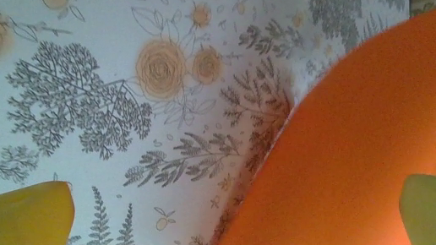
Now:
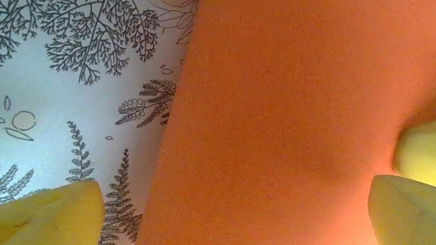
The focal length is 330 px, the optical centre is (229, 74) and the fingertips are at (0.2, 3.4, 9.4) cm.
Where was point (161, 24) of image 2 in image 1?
[153, 112]
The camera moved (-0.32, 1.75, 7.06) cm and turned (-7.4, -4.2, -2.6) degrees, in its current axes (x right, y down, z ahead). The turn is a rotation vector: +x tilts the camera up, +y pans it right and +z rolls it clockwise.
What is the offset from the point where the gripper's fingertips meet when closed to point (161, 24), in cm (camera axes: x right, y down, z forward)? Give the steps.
Match in image 1: (153, 112)
Lens distortion: small
Corrected for the turn = (153, 112) rotated by (7.4, 4.2, 2.6) degrees = (178, 66)
Disparity in y = 66 − 24 = 42 px
Pixels from centre = 66 − 74 = -8 px
Depth = (focal length × move down − pixels from centre × move ahead) ÷ disparity = (330 × 1.75 − (-8) × 7.06) ÷ 42 = (577.5 − (-56.48)) ÷ 42 = 633.98 ÷ 42 = 15.1 cm
Right of the camera = (x − centre x) × depth ÷ focal length = (161 − 229) × 15.1 ÷ 330 = -3.1 cm
Down from the camera = (y − centre y) × depth ÷ focal length = (24 − 74) × 15.1 ÷ 330 = -2.3 cm
From the fingertips = (right, down, depth) − fingertips = (-3.1, -2.3, 15.1) − (0.2, 3.4, 9.4) = (-3.3, -5.7, 5.7) cm
Between the fingers? no
